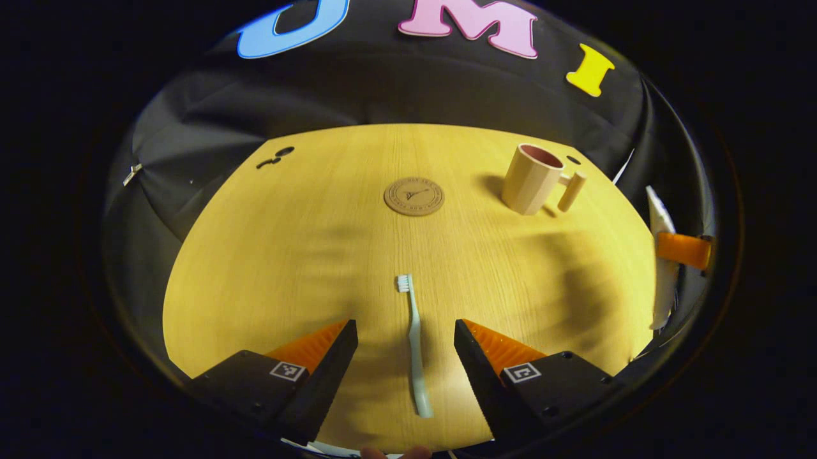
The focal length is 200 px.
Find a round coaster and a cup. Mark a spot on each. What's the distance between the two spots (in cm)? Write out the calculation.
Round coaster: pixel (415, 198), depth ≈ 31.4 cm
Cup: pixel (534, 174), depth ≈ 22.1 cm
Gap across the image ≈ 15.7 cm
Depth gap = 31.4 − 22.1 = 9.3 cm
Straight-line distance = √(gap across the image² + depth gap²) = √(15.7² + 9.3²) = 18.2 cm
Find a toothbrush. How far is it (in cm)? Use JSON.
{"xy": [404, 279], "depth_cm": 21.8}
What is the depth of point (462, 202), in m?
0.31
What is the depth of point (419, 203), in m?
0.31
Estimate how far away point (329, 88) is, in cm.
36.8
